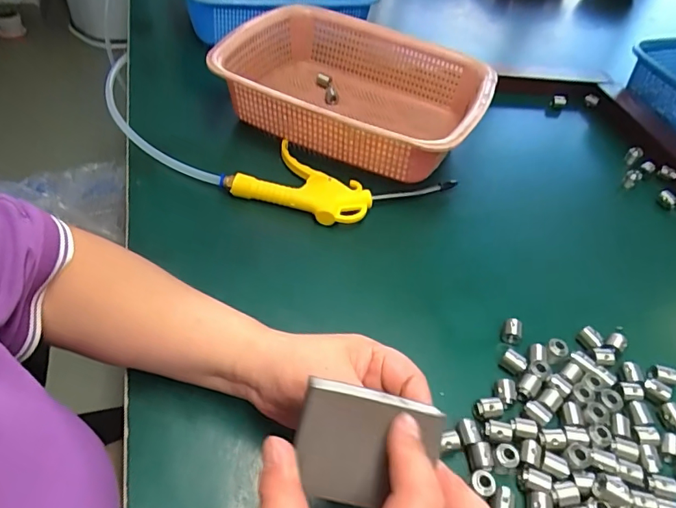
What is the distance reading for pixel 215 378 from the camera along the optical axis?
1.059ft

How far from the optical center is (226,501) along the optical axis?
0.985 feet

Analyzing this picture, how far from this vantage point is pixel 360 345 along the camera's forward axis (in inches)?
12.07

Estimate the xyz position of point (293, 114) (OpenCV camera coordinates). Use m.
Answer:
(-0.048, -0.150, 0.520)

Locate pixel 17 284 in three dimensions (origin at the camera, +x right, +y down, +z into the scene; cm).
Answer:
(-19.4, 1.8, 29.1)

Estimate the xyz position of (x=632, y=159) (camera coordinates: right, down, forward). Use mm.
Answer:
(366, -117, 598)

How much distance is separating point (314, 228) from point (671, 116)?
51.8 cm

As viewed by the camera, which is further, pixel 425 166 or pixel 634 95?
pixel 634 95

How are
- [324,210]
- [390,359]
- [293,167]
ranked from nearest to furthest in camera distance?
1. [390,359]
2. [324,210]
3. [293,167]

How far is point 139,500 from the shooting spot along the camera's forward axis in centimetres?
29.9

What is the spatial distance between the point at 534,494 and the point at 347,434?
0.544ft

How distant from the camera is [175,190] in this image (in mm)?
510

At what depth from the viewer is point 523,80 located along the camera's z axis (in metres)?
0.694

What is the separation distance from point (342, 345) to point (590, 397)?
0.205m

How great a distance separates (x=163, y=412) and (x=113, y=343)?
5.9cm

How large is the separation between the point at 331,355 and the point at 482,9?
0.787 m

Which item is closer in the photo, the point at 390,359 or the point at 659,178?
the point at 390,359

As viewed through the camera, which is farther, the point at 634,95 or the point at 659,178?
the point at 634,95

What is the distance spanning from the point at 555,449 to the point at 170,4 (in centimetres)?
85.1

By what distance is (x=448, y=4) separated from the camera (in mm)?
821

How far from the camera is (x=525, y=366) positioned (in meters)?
0.380

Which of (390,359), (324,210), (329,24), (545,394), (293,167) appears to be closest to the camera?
(390,359)

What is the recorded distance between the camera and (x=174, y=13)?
2.674 ft
